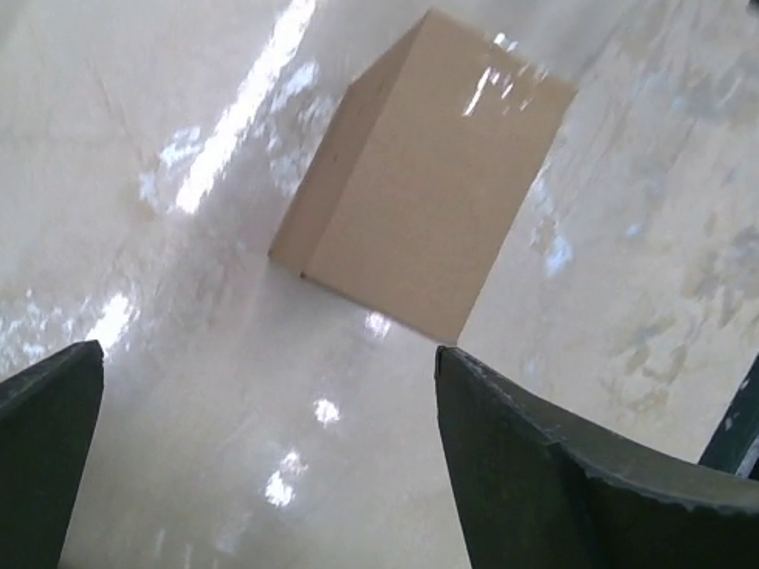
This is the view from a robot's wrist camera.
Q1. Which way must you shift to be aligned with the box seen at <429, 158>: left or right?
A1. right

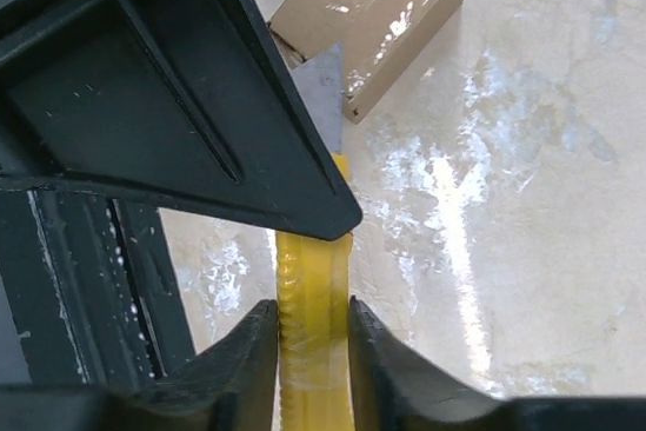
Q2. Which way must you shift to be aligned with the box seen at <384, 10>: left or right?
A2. right

